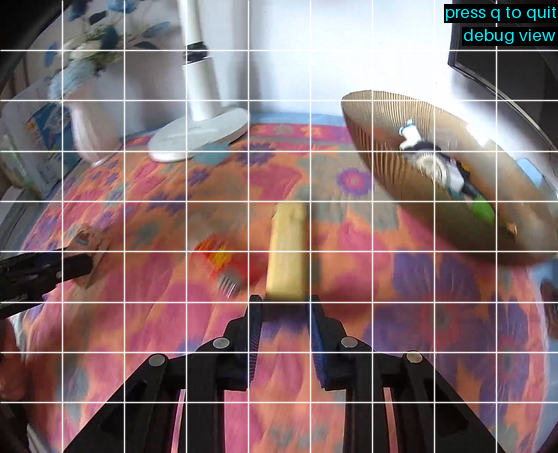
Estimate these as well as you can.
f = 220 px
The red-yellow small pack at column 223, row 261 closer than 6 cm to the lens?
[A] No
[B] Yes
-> [A]
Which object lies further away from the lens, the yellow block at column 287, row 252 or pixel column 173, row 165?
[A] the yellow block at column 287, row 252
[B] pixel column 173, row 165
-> [B]
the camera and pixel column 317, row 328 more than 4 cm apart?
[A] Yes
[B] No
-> [A]
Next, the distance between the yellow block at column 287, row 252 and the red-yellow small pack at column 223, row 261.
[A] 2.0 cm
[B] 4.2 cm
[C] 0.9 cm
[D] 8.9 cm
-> [B]
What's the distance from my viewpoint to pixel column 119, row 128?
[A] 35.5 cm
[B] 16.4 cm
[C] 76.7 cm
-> [A]
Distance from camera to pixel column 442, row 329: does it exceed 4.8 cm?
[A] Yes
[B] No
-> [A]
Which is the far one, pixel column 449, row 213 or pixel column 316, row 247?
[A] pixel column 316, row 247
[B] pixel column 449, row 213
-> [A]
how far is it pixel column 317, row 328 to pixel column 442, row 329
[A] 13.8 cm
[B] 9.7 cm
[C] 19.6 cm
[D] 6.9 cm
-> [B]
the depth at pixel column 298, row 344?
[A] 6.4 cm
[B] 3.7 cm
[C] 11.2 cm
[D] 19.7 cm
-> [C]
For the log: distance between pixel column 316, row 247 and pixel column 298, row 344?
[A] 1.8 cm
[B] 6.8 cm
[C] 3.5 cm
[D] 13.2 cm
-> [B]
